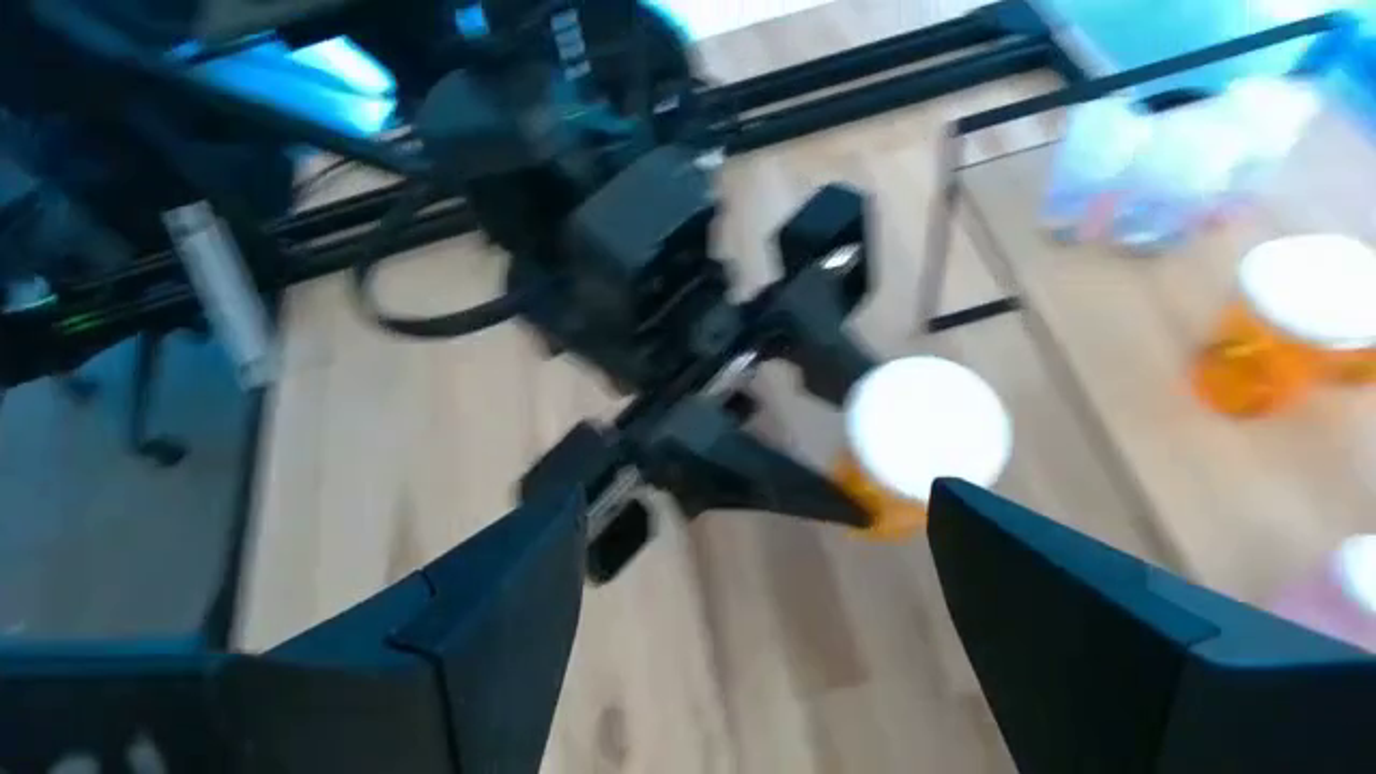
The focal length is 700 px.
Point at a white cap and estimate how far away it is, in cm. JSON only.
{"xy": [929, 428], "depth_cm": 21.7}
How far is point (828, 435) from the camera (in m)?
0.474
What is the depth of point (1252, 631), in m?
0.060
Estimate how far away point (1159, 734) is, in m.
0.060
